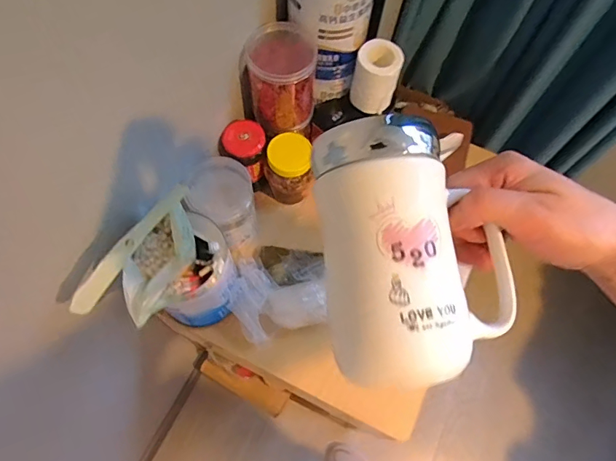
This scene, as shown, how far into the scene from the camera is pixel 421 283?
221mm

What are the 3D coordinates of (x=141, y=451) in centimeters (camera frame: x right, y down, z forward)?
(-43.0, 57.3, 115.8)

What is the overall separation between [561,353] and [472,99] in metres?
0.789

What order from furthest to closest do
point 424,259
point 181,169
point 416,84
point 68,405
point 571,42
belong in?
point 416,84, point 68,405, point 571,42, point 181,169, point 424,259

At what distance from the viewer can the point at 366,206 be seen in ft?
0.751

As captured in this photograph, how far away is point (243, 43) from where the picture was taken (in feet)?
2.070

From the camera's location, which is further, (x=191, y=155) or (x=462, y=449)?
(x=462, y=449)

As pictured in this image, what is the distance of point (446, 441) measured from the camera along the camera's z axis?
1.267 m

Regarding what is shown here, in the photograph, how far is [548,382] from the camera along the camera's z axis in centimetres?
130.7

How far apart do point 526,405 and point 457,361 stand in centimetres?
129.0

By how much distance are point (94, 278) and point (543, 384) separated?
1.307 meters

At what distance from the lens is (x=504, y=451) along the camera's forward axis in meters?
1.279

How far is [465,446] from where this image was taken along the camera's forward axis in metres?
1.267

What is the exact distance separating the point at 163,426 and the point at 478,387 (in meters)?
0.893

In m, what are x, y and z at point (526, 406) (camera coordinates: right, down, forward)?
(0.635, 0.514, 1.305)

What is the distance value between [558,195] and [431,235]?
0.248 ft

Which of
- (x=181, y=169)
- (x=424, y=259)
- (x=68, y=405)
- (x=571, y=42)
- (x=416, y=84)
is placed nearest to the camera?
(x=424, y=259)

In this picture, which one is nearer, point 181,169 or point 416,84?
point 181,169

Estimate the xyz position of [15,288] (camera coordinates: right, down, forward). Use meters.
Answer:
(-0.572, 0.113, 0.876)

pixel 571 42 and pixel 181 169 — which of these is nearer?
pixel 181 169

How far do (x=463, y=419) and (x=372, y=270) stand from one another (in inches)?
49.54

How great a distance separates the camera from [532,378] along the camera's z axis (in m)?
1.313

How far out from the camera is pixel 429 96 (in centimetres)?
114.6
